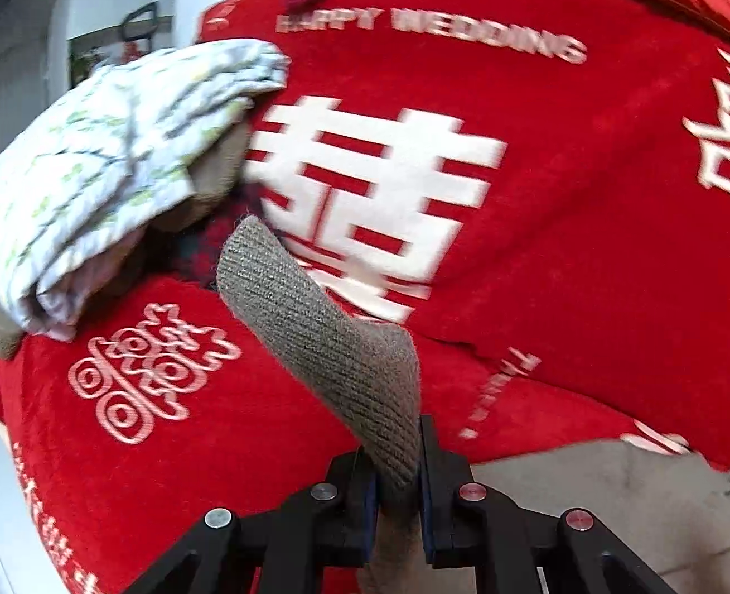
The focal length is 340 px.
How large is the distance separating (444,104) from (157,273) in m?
0.438

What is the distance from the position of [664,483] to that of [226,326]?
510 mm

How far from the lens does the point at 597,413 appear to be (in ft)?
1.050

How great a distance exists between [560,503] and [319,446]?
0.704ft

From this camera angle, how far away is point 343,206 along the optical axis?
1.398 feet

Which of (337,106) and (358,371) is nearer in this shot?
(358,371)

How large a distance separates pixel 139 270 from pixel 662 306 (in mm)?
653

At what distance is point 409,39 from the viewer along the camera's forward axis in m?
0.357

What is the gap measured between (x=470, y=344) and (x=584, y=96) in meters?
0.330

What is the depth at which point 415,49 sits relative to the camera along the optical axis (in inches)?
14.17

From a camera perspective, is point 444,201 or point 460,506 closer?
point 460,506

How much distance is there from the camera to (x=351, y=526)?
2.55 inches

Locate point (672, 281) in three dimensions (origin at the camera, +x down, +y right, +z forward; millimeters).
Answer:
(-26, 302, 241)

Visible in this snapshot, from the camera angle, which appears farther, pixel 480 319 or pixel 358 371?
pixel 480 319

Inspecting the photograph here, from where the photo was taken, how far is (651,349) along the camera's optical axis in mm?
263

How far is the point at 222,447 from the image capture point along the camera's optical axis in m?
0.255

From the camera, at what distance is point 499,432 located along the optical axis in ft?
1.019

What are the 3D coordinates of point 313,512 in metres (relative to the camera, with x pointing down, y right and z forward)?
(0.047, -0.013, 0.065)

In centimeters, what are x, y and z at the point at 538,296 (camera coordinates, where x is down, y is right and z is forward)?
(-0.4, 18.8, 34.1)

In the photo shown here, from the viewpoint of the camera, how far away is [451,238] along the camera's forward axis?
0.364 meters

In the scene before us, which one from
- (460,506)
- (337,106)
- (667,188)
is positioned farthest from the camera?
(337,106)

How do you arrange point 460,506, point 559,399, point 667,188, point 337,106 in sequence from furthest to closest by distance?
point 337,106 > point 559,399 > point 667,188 > point 460,506

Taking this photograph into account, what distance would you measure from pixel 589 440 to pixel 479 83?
424 millimetres
